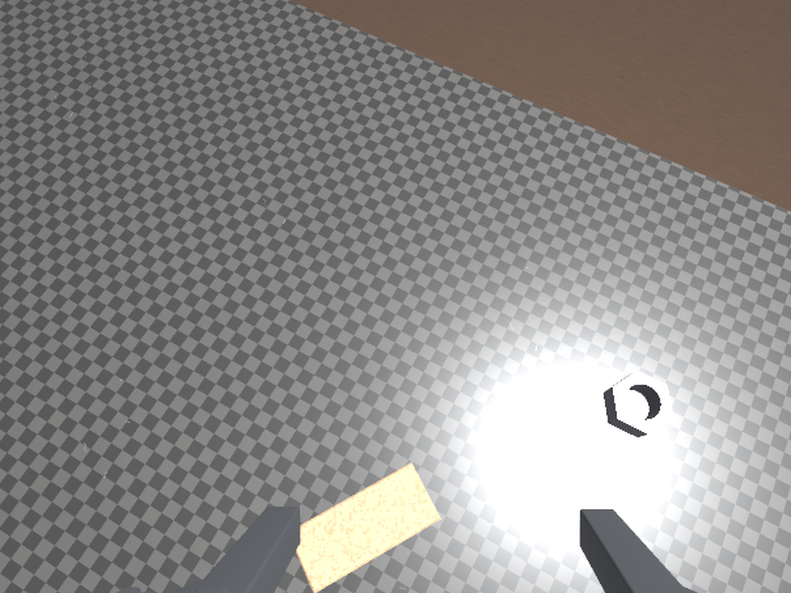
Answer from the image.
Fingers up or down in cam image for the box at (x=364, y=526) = down
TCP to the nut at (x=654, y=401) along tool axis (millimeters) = 173
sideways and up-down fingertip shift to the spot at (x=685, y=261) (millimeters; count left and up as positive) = [-165, 80]
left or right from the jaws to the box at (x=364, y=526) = left
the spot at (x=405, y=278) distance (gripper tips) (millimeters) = 221
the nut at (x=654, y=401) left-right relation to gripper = right
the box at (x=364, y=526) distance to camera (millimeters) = 226
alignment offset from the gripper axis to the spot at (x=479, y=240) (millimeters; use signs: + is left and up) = [-28, 94]
